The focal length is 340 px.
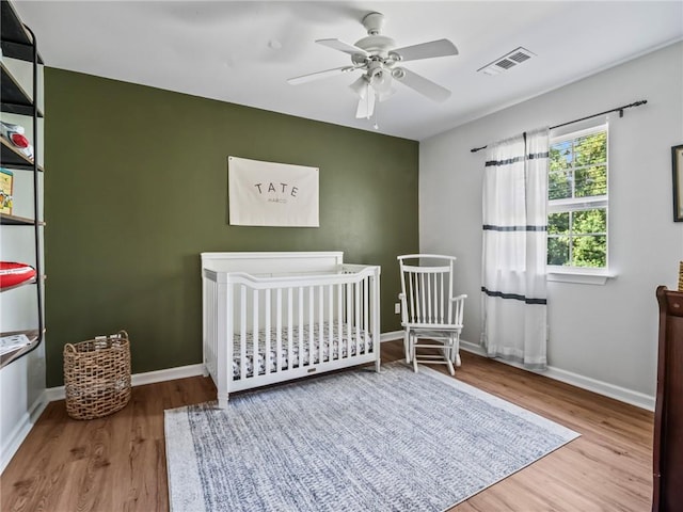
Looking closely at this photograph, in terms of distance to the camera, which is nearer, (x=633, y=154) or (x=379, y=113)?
(x=633, y=154)

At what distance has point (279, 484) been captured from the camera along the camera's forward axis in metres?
1.58

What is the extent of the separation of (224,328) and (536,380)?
254 cm

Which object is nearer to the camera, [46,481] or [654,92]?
[46,481]

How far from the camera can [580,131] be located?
2.70m

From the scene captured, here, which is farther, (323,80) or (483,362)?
(483,362)

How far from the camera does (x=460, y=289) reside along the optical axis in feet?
12.3

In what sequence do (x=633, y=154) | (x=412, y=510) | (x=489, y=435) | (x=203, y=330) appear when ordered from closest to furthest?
(x=412, y=510), (x=489, y=435), (x=633, y=154), (x=203, y=330)

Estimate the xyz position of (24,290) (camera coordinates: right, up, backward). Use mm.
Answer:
(-2003, -219, -2121)

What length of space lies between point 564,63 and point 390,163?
1.95 m

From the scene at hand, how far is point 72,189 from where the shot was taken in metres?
2.51

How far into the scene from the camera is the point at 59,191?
8.11 ft

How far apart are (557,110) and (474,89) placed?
71 cm

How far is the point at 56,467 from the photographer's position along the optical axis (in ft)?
5.59

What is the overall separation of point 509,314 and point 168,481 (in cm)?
287

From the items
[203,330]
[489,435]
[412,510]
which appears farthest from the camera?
[203,330]

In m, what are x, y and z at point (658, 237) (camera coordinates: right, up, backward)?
(2.12, 0.12, -2.25)

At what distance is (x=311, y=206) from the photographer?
348 centimetres

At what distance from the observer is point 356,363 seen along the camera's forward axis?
2.86 meters

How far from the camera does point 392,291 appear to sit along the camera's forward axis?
4094 millimetres

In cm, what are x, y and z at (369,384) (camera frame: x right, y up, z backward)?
(23, -104, -271)

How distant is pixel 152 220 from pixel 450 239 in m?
3.02

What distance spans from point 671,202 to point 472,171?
5.49ft
